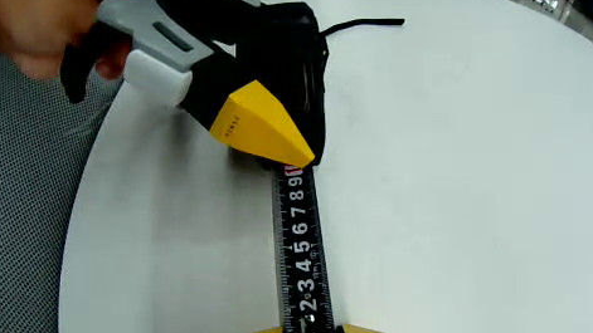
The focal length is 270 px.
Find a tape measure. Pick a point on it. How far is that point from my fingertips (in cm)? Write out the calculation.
Where the fingertips would meet: pixel (321, 323), depth ≈ 12.5 cm
Tape measure: pixel (306, 312), depth ≈ 11.2 cm
Ahead = object depth − fingertip depth = 11.2 − 12.5 = -1.3 cm
Right of the fingertips ≈ -0.7 cm
Down from the fingertips ≈ -1.2 cm
Distance = √(ahead² + right² + down²) = √((-1.3)² + (-0.7)² + (-1.2)²) = 1.9 cm
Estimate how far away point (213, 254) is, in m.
0.14
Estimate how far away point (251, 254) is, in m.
0.14
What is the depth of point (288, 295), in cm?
11.5
